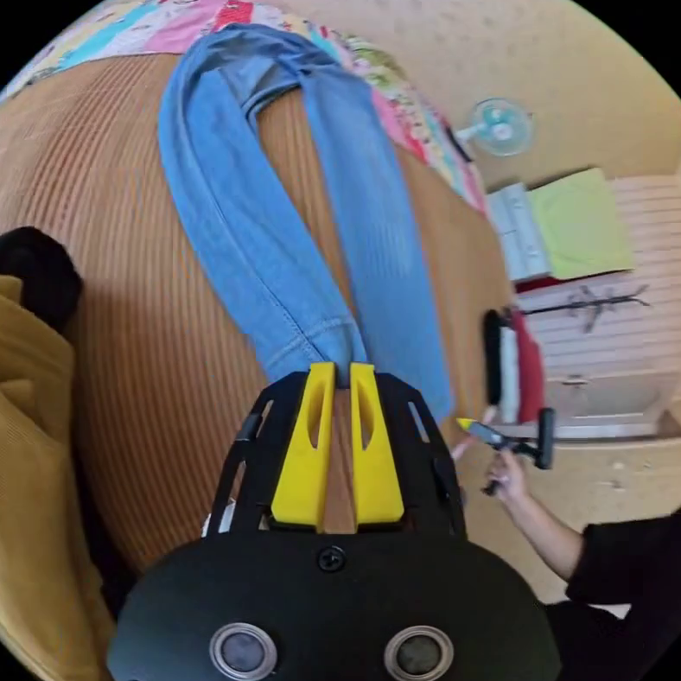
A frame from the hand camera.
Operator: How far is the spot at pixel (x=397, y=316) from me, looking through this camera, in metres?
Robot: 0.435 metres
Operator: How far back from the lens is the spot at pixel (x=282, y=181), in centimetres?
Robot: 31.6 centimetres
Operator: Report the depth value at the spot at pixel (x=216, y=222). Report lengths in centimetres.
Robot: 24.3 centimetres
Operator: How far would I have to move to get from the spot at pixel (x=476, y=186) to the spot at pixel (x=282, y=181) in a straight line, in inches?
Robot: 49.4 inches
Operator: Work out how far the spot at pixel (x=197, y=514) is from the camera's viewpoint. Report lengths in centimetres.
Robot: 20.5 centimetres
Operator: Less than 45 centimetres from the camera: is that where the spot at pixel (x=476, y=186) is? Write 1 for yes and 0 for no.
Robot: 0
